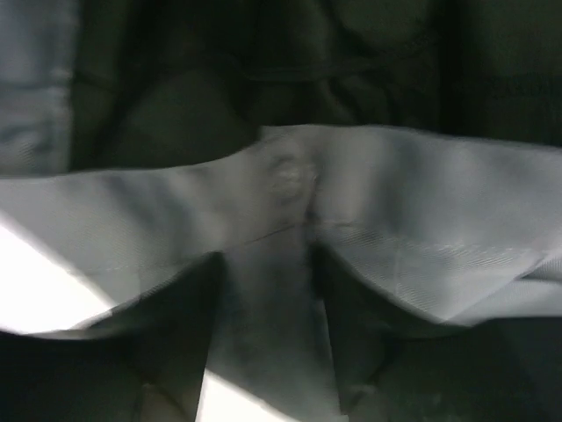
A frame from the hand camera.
In terms of distance from the camera, does the spot at pixel (269,356) exceed the spot at pixel (63,379)?
(A) Yes (B) No
(A) Yes
What depth would a depth sensor at the camera report for the spot at pixel (260,235)?
(A) 48.3 cm (B) 26.2 cm (C) 14.2 cm (D) 89.0 cm
(C) 14.2 cm
How far is it from the spot at pixel (269,356) over to the spot at pixel (450,231)?
(A) 18.1 cm (B) 4.2 cm (C) 8.7 cm
(C) 8.7 cm
